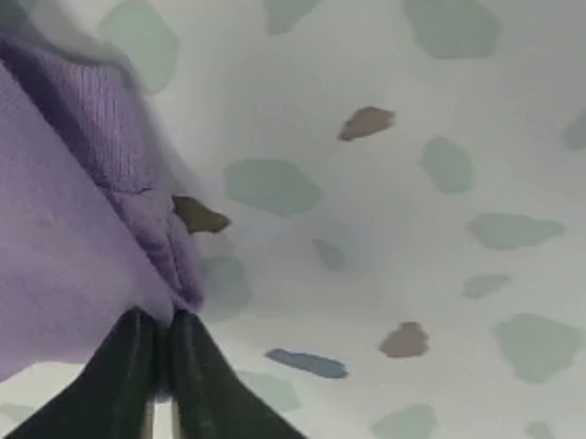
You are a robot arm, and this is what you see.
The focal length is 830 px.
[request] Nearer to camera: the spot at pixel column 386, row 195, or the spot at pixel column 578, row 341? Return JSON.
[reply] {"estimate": "spot at pixel column 386, row 195"}
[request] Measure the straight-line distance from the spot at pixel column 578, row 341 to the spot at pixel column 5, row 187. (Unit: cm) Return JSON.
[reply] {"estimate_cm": 10.4}
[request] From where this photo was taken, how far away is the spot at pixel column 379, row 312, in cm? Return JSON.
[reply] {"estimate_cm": 15.5}
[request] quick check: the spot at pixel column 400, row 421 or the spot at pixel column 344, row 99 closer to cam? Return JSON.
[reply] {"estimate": "spot at pixel column 344, row 99"}
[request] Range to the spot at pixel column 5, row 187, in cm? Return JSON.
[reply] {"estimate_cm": 12.9}
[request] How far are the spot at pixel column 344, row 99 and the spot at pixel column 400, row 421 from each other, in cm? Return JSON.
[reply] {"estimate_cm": 8.3}
